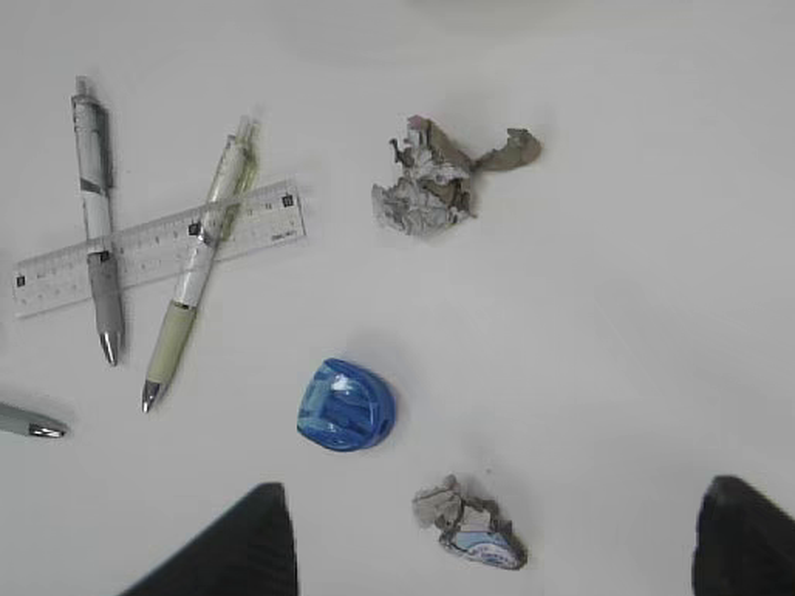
### how much left or right till im lined up with the blue pencil sharpener at 348,406
Use mm.
My estimate is 59 mm left.

### Does the end effector have to travel left to line up with the paper at 427,200?
yes

### Is the blue pencil sharpener at 348,406 still farther away than 90 mm along the line the tool tip is pointing?
yes

### Robot self-check: advance 100 mm in gripper direction; still short of the paper at 427,200?
yes

